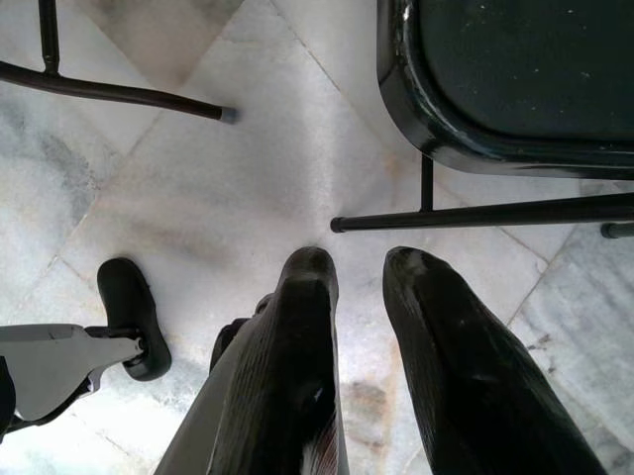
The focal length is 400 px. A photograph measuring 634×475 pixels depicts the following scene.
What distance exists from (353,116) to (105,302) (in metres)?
0.48

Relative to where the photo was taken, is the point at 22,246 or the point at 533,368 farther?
the point at 22,246

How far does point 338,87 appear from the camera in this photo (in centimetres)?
63.7

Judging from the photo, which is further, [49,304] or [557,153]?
[49,304]

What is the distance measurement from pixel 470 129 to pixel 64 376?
1.417 ft

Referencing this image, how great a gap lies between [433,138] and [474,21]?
0.06 meters

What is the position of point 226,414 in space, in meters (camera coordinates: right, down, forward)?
(-0.014, 0.027, 0.060)

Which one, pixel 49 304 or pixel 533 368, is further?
pixel 49 304

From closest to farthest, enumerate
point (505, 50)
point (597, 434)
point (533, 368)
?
point (533, 368) < point (505, 50) < point (597, 434)

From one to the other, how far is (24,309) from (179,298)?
25.3 cm

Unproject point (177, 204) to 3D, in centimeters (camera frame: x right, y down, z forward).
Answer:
(-22.3, -4.6, 63.8)

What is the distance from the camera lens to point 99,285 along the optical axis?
616 millimetres

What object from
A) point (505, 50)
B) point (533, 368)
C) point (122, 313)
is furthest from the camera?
point (122, 313)

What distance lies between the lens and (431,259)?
0.285ft

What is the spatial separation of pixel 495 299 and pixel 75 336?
0.59 m

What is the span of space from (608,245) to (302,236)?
500 millimetres

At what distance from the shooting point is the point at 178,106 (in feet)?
1.85

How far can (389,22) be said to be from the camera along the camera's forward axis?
0.718 ft

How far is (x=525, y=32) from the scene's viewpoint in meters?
0.21

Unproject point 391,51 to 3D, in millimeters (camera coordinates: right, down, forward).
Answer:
(41, -100, 220)

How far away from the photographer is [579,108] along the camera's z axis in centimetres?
20.9

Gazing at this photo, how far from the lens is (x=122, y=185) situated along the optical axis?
638mm

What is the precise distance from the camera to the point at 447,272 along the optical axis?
0.260 feet
